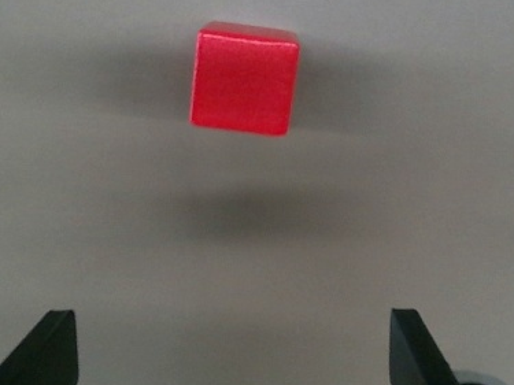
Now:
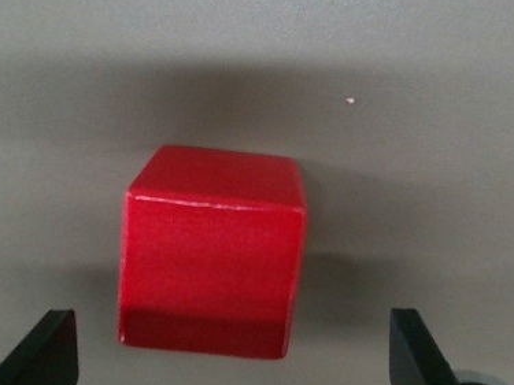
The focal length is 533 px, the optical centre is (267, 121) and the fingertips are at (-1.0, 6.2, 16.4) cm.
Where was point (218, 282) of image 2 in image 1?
[248, 86]
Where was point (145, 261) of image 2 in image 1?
[207, 72]
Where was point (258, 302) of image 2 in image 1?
[271, 98]
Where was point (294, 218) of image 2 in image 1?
[292, 49]
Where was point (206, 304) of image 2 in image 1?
[241, 99]
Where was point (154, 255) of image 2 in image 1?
[212, 69]
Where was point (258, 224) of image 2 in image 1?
[271, 52]
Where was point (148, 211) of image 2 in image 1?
[210, 43]
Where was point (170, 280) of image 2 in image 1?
[221, 84]
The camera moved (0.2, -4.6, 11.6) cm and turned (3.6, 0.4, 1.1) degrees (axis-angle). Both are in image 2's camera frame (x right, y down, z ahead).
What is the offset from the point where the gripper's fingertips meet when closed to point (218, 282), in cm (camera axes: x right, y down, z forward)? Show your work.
In image 1: (248, 86)
Lens distortion: small
Without the rotation = (248, 86) rotated by (-3.6, -0.4, -1.1) degrees = (244, 120)
Disparity in y = 120 - 282 = -162 px
Pixels from centre = 120 - 121 = -1 px
Depth = (focal length · move down - pixels from centre · move ahead) / disparity = (533 · (-4.6) - (-1) · 11.6) / (-162) = (-2451.8 - (-11.6)) / (-162) = -2440.2 / (-162) = 15.1 cm
Right of the camera = (x - centre x) · depth / focal length = (218 - 267) · 15.1 / 533 = -1.4 cm
Down from the camera = (y - centre y) · depth / focal length = (282 - 121) · 15.1 / 533 = 4.6 cm
From the fingertips = (right, down, depth) - fingertips = (-1.4, 4.6, 15.1) - (-1.0, 6.2, 16.4) = (-0.4, -1.6, -1.3) cm
Between the fingers? maybe
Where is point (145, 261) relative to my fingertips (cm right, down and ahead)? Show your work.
In image 1: (207, 72)
Lens distortion: small
Without the rotation = (207, 72) rotated by (-3.6, -0.4, -1.1) degrees = (203, 107)
Disparity in y = 107 - 261 = -154 px
Pixels from centre = 107 - 121 = -14 px
Depth = (focal length · move down - pixels from centre · move ahead) / disparity = (533 · (-4.6) - (-14) · 11.6) / (-154) = (-2451.8 - (-162.4)) / (-154) = -2289.4 / (-154) = 14.9 cm
Right of the camera = (x - centre x) · depth / focal length = (145 - 267) · 14.9 / 533 = -3.4 cm
Down from the camera = (y - centre y) · depth / focal length = (261 - 121) · 14.9 / 533 = 3.9 cm
From the fingertips = (right, down, depth) - fingertips = (-3.4, 3.9, 14.9) - (-1.0, 6.2, 16.4) = (-2.4, -2.3, -1.5) cm
Between the fingers? no
